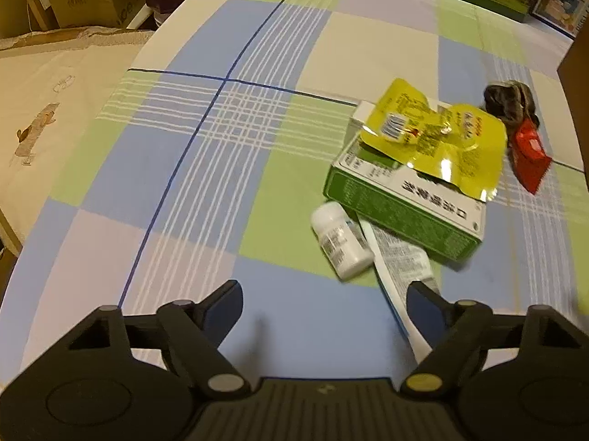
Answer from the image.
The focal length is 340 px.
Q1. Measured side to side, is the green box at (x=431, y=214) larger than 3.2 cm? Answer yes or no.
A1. Yes

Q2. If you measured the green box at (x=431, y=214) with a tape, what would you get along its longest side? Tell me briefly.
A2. 11.4 cm end to end.

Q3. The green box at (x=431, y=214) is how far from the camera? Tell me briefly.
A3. I'd say 21.5 cm.

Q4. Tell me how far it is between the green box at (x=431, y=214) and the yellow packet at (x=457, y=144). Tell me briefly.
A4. Somewhere around 6.2 cm.

